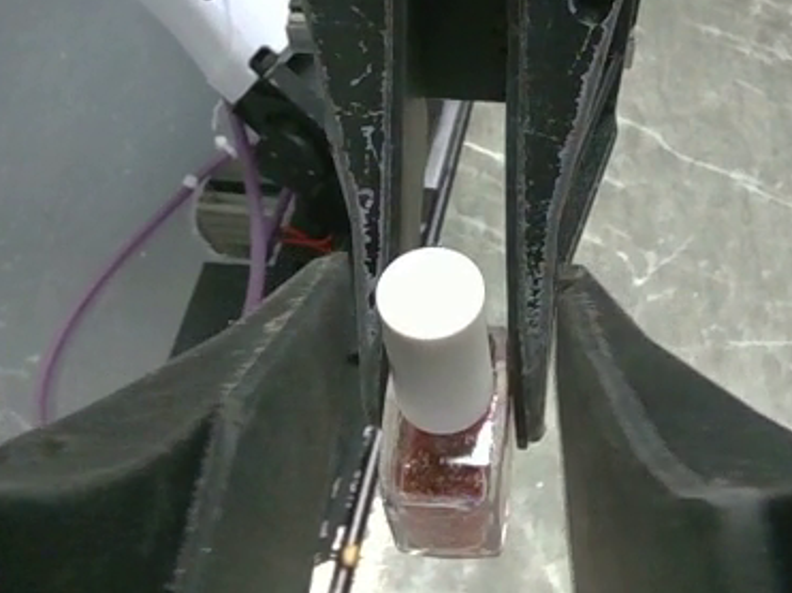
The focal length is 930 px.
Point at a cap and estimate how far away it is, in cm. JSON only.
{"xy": [434, 338], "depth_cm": 12.9}
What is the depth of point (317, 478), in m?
0.12
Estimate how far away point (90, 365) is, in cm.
51.8
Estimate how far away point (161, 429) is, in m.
0.08
